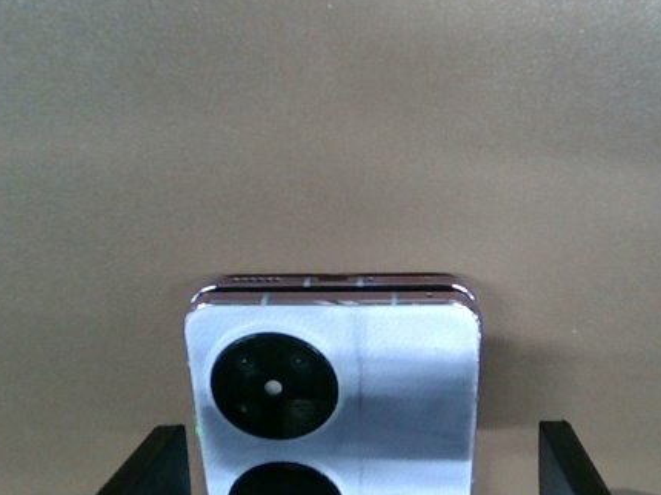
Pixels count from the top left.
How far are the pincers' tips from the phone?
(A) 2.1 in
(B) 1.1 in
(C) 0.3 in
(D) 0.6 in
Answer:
(B) 1.1 in
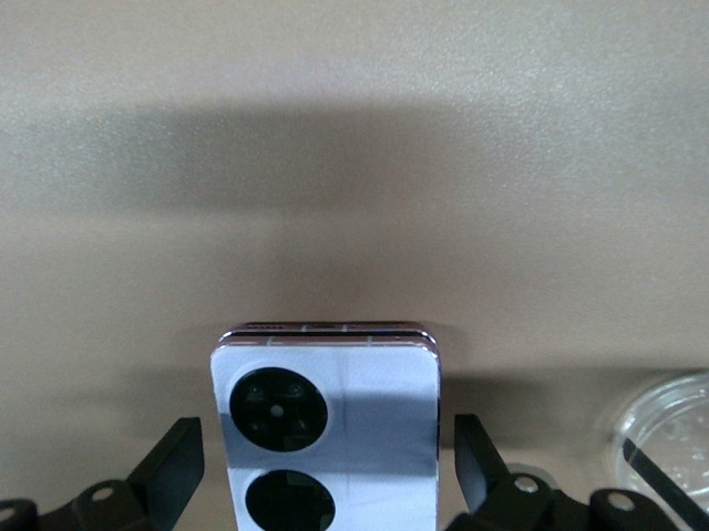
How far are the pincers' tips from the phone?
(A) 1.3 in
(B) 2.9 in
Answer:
(A) 1.3 in
